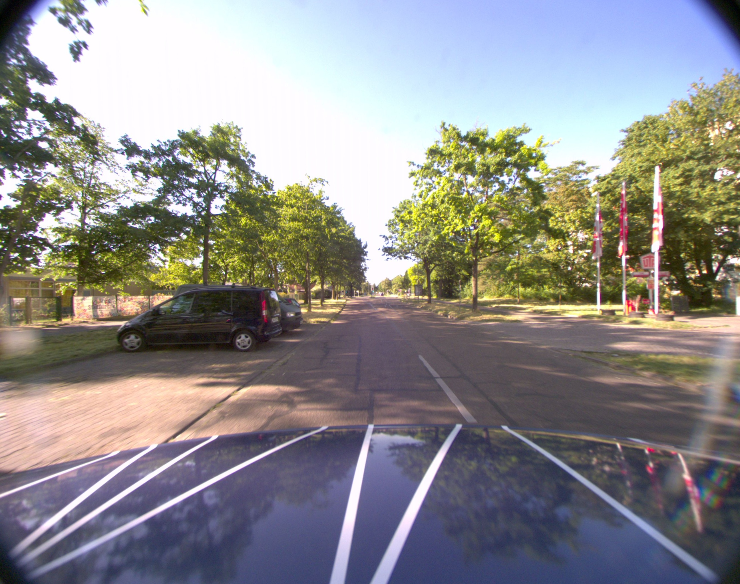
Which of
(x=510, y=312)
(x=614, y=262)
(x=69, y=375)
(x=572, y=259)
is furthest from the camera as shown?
(x=572, y=259)

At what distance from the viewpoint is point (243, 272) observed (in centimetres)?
3786

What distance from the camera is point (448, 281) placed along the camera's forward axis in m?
56.3

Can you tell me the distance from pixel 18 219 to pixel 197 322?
1747cm

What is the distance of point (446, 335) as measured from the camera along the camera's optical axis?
11.1m

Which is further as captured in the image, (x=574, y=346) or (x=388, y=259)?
(x=388, y=259)

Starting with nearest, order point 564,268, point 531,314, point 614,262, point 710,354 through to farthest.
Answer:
point 710,354
point 614,262
point 531,314
point 564,268

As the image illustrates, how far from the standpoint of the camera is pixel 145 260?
1710cm

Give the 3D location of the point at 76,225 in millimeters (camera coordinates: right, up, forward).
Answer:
(-19628, 4642, 17305)

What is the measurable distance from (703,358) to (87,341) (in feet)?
60.4

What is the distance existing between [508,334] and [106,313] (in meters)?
24.1

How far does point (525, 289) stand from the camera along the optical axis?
4061 centimetres

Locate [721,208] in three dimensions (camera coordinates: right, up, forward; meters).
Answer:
(17.25, 4.27, 12.82)

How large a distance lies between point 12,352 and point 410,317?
18082 mm

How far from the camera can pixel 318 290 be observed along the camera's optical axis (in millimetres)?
78828

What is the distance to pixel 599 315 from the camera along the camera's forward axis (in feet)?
49.6

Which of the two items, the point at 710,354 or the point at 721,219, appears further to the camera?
the point at 721,219

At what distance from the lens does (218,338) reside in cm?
700

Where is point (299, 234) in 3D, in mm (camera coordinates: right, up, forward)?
(-5284, 4444, 19210)

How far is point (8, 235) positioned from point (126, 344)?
15.0 metres

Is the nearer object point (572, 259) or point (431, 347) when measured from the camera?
point (431, 347)

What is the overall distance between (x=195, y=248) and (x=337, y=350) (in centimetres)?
1991

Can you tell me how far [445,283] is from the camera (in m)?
56.0
